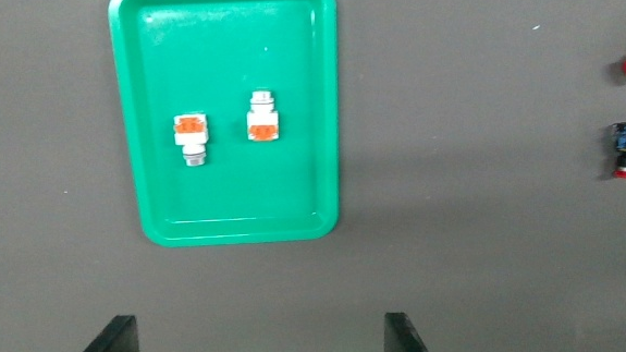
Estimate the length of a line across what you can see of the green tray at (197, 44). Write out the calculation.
Actual span ≈ 26.4 cm
Edge pixels: (124, 115), (336, 106)
Span in pixels = √((336 − 124)² + (115 − 106)²) = 212 px
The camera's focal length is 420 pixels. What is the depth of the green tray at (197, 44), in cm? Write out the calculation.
Depth = focal length × actual span / span in pixels = 420 × 26.4 / 212 = 52.3 cm
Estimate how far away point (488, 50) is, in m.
0.54
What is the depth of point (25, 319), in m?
0.64
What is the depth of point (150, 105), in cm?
54.5
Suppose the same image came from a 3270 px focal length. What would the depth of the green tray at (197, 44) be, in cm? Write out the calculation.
Depth = focal length × actual span / span in pixels = 3270 × 26.4 / 212 = 407.2 cm
